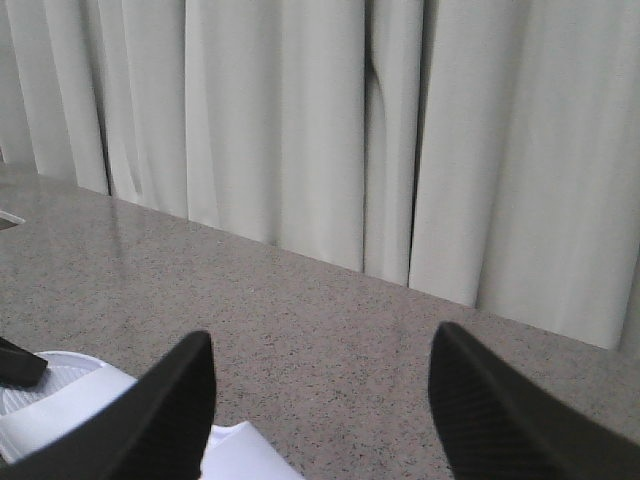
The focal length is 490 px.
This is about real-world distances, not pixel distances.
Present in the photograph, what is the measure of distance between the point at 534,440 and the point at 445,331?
0.040 metres

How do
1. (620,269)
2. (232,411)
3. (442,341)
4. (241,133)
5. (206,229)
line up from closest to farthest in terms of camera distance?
(442,341)
(232,411)
(620,269)
(241,133)
(206,229)

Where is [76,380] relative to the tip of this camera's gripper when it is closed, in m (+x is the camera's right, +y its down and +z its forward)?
(-0.180, 0.077, 0.240)

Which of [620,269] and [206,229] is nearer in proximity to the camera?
[620,269]

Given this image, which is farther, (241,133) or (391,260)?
(241,133)

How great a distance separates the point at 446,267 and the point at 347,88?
27.6 centimetres

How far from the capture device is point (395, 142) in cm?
64.4

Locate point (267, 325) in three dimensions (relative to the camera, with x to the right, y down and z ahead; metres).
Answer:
(-0.069, 0.117, 0.599)

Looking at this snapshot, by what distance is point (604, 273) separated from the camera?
55.5 cm

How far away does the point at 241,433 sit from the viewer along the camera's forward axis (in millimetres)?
315

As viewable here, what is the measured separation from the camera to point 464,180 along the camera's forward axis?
0.611 m

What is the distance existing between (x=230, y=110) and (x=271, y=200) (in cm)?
15.7

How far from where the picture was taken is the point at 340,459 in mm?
417

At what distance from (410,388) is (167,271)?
1.305 ft

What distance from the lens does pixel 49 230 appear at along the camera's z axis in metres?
0.844

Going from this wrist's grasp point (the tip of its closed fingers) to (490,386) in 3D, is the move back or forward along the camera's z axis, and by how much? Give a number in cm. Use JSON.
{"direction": "back", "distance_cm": 3.4}

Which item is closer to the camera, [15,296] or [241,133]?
[15,296]

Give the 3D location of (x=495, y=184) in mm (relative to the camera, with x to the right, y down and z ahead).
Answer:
(215, -56, 615)

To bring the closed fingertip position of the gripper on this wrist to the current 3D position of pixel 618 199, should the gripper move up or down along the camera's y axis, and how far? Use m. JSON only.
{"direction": "up", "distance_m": 0.064}

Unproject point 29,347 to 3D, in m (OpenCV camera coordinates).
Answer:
(-0.323, 0.130, 0.543)

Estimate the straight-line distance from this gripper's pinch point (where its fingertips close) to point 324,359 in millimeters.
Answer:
438

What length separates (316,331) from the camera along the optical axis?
0.589 m

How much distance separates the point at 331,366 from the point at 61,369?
0.263 m

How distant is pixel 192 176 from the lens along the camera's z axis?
861 millimetres

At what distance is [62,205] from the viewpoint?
955mm

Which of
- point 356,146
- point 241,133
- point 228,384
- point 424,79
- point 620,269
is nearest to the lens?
point 228,384

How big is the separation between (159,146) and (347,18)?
42.3cm
